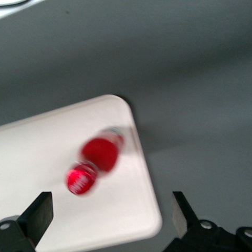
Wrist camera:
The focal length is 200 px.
- How far away from the viewer does pixel column 230, row 227 sit? (in cm) Roughly is fine. Use a full sentence.
- The camera is separated from pixel column 230, row 227 by 37 cm.
- If you measured from the camera, would the bottle near column 97, row 160 or pixel column 166, row 158 be closer? Use a full sentence.
- Weighing the bottle near column 97, row 160 against pixel column 166, row 158 for camera distance, the nearer is the bottle near column 97, row 160.
- Measure how far the tray near column 15, row 168 and the bottle near column 97, row 160 are from each other. (in cm) Roughly is fine. Use a full sentence.
- Measured point to point, the tray near column 15, row 168 and the bottle near column 97, row 160 are 22 cm apart.
- Which is the far one, pixel column 80, row 198 or pixel column 47, row 195? Use a full sentence.
- Of pixel column 80, row 198 and pixel column 47, row 195, the one with the larger depth is pixel column 80, row 198.
- Pixel column 221, row 242 vs pixel column 131, row 17, which is nearer the lens? Use a full sentence.
- Of pixel column 221, row 242 and pixel column 131, row 17, nearest the camera position is pixel column 221, row 242.
- What's the depth to the tray near column 15, row 168? (in cm) Roughly is fine. Use a full sentence.
- The range from the camera to the tray near column 15, row 168 is 37 cm.
- Compute the depth of pixel column 216, row 87 in camera coordinates. (in cm) Roughly is fine. Use a full sentence.
- Pixel column 216, row 87 appears at a camera distance of 34 cm.
- Straight-line distance, pixel column 221, row 242 to pixel column 80, row 198? (in cm) Roughly is fine. Use a full sentence.
- Pixel column 80, row 198 lies at a distance from pixel column 221, row 242 of about 32 cm.
